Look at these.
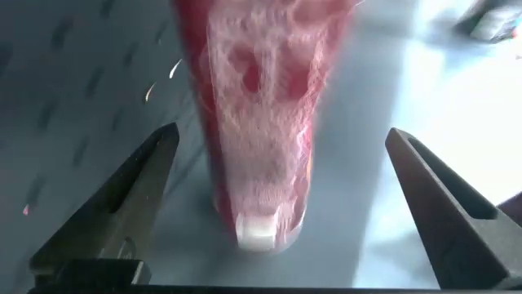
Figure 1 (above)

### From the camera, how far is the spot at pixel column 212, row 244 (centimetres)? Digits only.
19.0

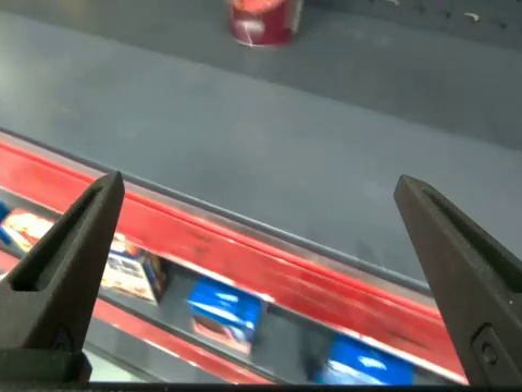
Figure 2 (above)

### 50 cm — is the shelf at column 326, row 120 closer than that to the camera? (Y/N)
Y

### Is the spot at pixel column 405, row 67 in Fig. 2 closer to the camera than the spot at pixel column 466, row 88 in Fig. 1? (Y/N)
N

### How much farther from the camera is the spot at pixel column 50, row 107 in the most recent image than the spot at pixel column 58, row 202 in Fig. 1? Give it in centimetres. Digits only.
17.0

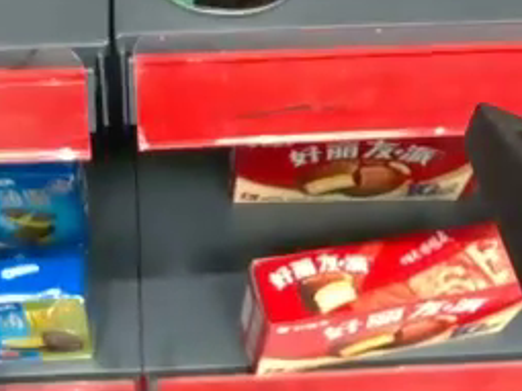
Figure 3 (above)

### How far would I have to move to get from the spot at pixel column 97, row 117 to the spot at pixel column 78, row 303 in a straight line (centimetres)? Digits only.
27.4

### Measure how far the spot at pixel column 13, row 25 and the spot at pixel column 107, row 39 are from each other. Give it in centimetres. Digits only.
4.1

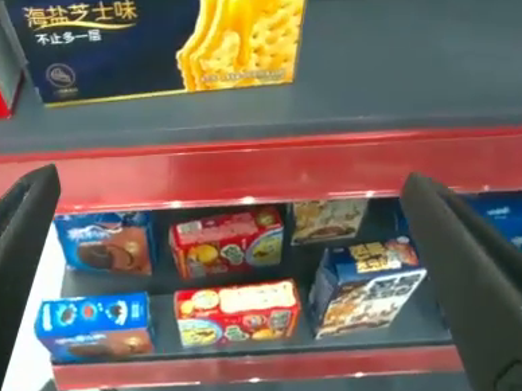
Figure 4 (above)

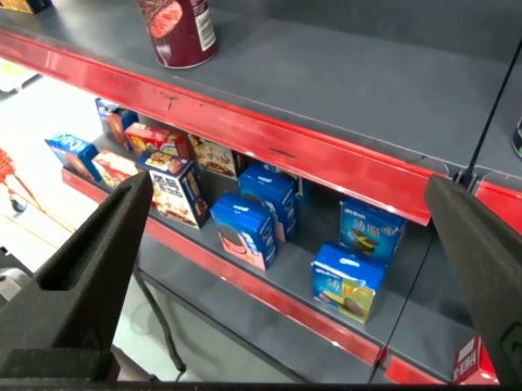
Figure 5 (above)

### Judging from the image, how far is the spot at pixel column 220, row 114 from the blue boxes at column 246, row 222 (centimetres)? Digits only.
27.7

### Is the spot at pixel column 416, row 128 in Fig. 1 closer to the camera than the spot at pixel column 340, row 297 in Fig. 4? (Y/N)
Y

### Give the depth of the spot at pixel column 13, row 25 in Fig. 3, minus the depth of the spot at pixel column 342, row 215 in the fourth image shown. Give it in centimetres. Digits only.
-36.3

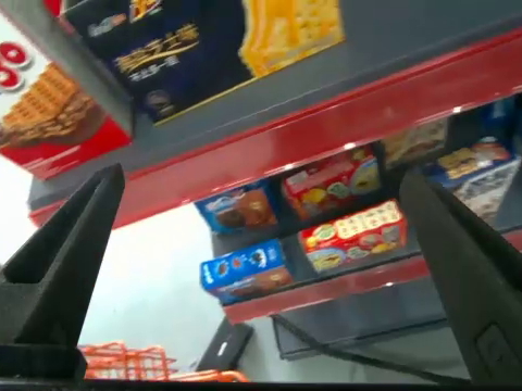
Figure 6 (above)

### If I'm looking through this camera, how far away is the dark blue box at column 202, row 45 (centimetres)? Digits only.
22.9

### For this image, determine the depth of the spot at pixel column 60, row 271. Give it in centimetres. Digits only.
8.0

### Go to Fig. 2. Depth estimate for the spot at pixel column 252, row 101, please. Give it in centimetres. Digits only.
32.7

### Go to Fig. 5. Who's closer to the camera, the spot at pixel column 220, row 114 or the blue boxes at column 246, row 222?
spot at pixel column 220, row 114

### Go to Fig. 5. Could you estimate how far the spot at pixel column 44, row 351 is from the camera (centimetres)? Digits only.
6.5

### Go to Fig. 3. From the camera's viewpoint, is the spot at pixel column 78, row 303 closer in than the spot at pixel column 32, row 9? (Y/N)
N

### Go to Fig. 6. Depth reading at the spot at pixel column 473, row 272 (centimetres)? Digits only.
8.9

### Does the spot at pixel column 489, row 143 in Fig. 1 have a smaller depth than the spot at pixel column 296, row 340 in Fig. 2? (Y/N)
Y

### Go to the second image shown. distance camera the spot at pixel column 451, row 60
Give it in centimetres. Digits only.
40.1

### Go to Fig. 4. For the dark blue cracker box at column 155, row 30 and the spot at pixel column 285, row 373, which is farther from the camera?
spot at pixel column 285, row 373

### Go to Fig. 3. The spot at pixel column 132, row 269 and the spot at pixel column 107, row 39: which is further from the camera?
spot at pixel column 132, row 269

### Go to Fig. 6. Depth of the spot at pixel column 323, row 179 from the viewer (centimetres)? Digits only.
55.0

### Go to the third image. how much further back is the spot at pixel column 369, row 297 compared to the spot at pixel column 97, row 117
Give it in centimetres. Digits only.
27.7

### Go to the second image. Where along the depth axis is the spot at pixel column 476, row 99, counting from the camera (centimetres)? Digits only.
36.2

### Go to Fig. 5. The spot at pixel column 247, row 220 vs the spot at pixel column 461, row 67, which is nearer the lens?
spot at pixel column 461, row 67

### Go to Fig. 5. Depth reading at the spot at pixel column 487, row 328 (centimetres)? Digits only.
9.0

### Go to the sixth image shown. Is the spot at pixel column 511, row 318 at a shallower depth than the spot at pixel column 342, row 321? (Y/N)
Y

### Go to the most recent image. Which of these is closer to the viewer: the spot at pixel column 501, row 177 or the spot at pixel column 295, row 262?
spot at pixel column 501, row 177

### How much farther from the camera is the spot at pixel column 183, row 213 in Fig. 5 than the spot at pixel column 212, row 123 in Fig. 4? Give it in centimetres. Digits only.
46.1

